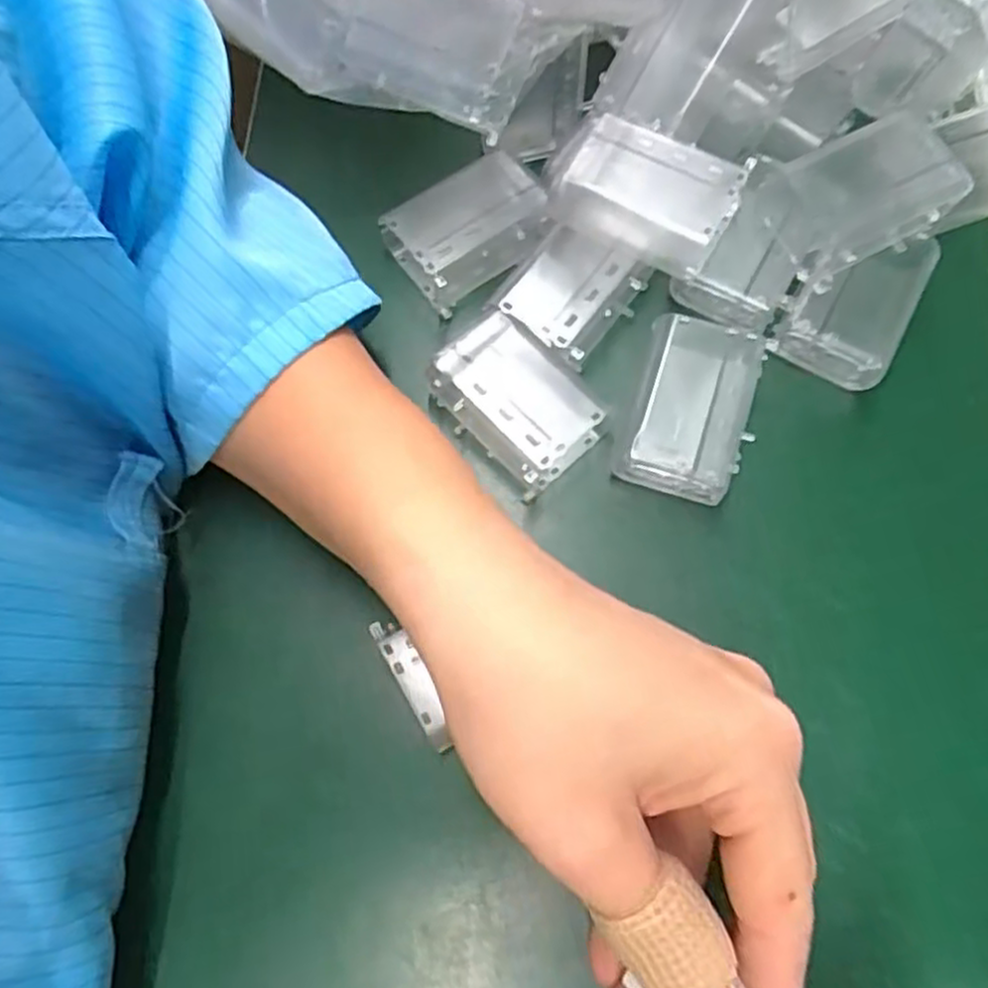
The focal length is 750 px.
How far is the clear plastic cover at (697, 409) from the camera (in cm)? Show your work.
Opposite edges: (717, 324), (664, 494)
True size ≈ 6.1 cm
Size in pixels = √((717 - 664)² + (494 - 324)²) = 178 px
Depth = focal length × true size / size in pixels = 750 × 6.1 / 178 = 25.7 cm
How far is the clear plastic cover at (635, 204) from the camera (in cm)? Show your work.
Opposite edges: (557, 157), (726, 228)
True size ≈ 6.3 cm
Size in pixels = √((726 - 557)² + (228 - 157)²) = 183 px
Depth = focal length × true size / size in pixels = 750 × 6.3 / 183 = 25.8 cm
